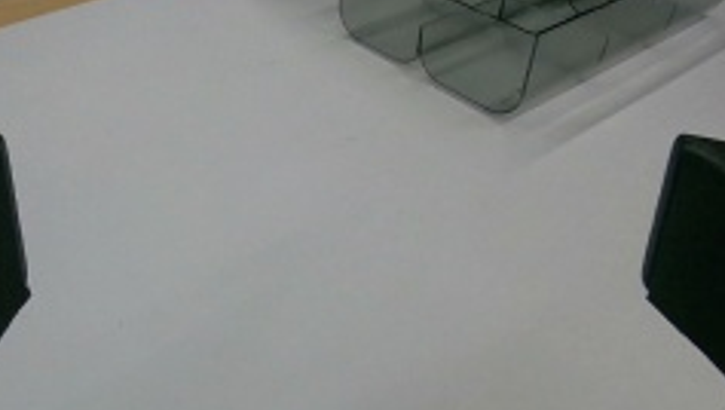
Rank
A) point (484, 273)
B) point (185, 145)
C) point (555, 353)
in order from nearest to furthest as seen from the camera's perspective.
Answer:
1. point (555, 353)
2. point (484, 273)
3. point (185, 145)

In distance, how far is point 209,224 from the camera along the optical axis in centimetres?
24.6

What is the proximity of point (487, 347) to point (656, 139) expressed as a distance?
0.15 m

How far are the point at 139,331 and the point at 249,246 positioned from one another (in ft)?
0.17

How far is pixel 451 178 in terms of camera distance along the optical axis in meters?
0.28

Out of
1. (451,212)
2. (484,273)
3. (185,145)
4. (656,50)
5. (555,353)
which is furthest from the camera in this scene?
(656,50)

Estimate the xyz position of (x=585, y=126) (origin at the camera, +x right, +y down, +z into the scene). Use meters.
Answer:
(0.099, -0.035, 0.310)

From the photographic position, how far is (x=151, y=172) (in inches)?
10.57

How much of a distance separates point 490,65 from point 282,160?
100 millimetres

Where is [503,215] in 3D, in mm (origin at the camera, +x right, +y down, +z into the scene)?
(52, 4, 260)

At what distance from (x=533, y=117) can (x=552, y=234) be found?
0.261 feet

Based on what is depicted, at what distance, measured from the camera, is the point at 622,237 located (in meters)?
0.25

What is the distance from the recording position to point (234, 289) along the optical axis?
22.2cm

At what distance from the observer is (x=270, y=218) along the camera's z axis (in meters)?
0.25

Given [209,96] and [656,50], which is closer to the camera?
[209,96]

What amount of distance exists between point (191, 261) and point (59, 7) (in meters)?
0.27

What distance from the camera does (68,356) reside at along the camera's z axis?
196 mm

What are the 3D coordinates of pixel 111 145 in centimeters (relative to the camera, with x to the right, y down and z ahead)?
(-11.1, -2.6, 28.2)

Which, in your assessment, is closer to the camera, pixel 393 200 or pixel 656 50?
pixel 393 200

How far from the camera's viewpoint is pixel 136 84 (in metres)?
0.32

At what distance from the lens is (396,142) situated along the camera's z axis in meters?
0.29

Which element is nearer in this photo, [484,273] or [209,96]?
[484,273]

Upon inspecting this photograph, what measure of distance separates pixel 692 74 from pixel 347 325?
0.24 meters
